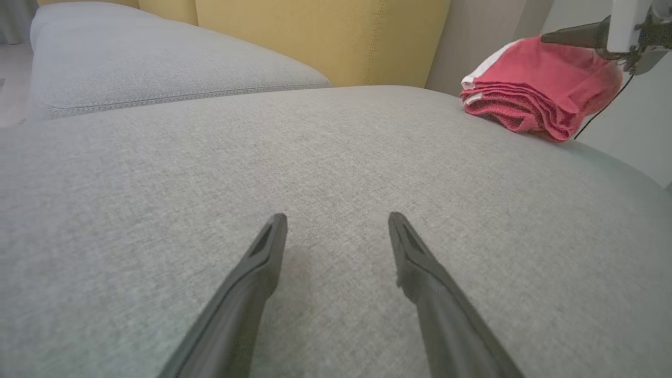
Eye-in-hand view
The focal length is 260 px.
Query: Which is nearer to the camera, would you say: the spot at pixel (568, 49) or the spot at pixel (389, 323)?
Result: spot at pixel (389, 323)
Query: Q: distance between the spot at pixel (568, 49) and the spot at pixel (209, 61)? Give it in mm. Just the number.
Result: 554
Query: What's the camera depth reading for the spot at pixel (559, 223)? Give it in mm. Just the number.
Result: 161
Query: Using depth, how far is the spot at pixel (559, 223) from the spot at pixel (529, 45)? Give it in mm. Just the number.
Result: 304
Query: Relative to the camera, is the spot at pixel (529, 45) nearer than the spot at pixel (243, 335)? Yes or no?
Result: no
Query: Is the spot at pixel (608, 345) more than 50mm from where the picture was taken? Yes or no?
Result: yes
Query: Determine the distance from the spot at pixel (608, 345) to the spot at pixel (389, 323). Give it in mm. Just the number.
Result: 95
